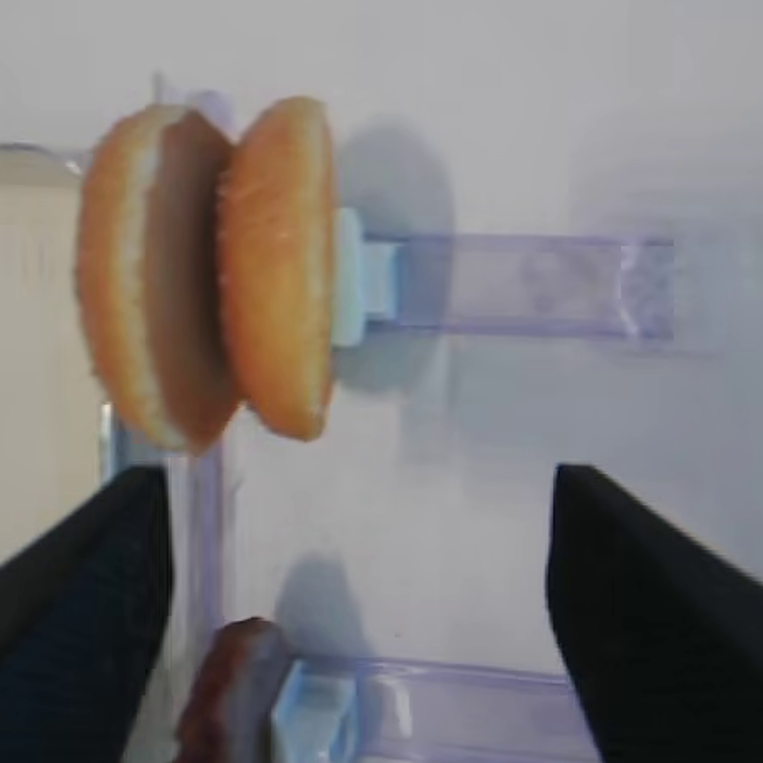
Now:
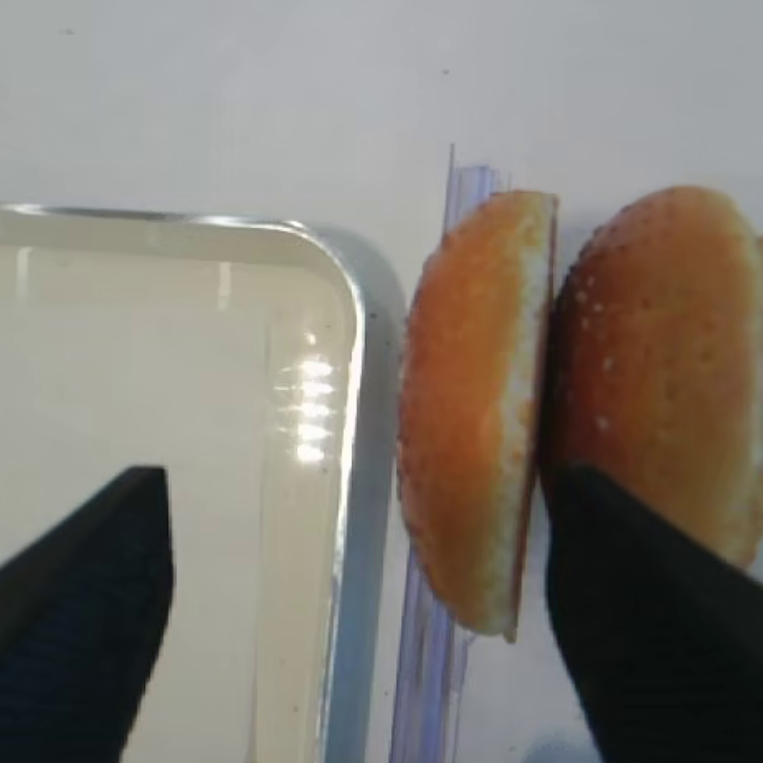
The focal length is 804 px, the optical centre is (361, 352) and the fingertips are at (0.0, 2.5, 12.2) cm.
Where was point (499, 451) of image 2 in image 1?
[118, 297]
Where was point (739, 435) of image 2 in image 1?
[297, 275]
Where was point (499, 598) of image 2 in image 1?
[156, 412]
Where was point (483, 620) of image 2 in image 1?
[156, 434]
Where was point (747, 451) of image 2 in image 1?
[306, 287]
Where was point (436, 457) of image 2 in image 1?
[90, 309]
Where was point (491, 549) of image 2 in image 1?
[135, 373]
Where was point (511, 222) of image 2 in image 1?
[130, 128]
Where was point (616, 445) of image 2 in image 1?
[230, 292]
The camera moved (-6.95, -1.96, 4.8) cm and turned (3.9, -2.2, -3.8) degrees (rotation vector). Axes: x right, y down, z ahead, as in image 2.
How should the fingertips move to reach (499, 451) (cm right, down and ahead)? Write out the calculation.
Same point in image 1: (118, 297)
Lens distortion: small
With the camera's turn undone = (118, 297) rotated by (-3.9, 2.2, 3.8) degrees = (154, 337)
Parallax in x = 154 - 499 = -345 px
Pixels from centre = 154 - 361 = -207 px
Depth = (focal length · move right - pixels from centre · move ahead) / parallax = (804 · (-6.95) - (-207) · 4.8) / (-345) = (-5587.8 - (-993.6)) / (-345) = -4594.2 / (-345) = 13.3 cm
Right of the camera = (x - centre x) · depth / focal length = (499 - 361) · 13.3 / 804 = 2.3 cm
Down from the camera = (y - centre y) · depth / focal length = (451 - 352) · 13.3 / 804 = 1.6 cm
Offset = (right, down, depth) - fingertips = (2.3, 1.6, 13.3) - (0.0, 2.5, 12.2) = (2.3, -0.9, 1.1) cm
Between the fingers? maybe
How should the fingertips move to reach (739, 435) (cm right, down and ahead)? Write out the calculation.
Same point in image 1: (297, 275)
Lens distortion: small
With the camera's turn undone = (297, 275) rotated by (-3.9, 2.2, 3.8) degrees = (332, 327)
Parallax in x = 332 - 739 = -407 px
Pixels from centre = 332 - 361 = -29 px
Depth = (focal length · move right - pixels from centre · move ahead) / parallax = (804 · (-6.95) - (-29) · 4.8) / (-407) = (-5587.8 - (-139.2)) / (-407) = -5448.6 / (-407) = 13.4 cm
Right of the camera = (x - centre x) · depth / focal length = (739 - 361) · 13.4 / 804 = 6.3 cm
Down from the camera = (y - centre y) · depth / focal length = (435 - 352) · 13.4 / 804 = 1.4 cm
Offset = (right, down, depth) - fingertips = (6.3, 1.4, 13.4) - (0.0, 2.5, 12.2) = (6.3, -1.1, 1.2) cm
Between the fingers? no
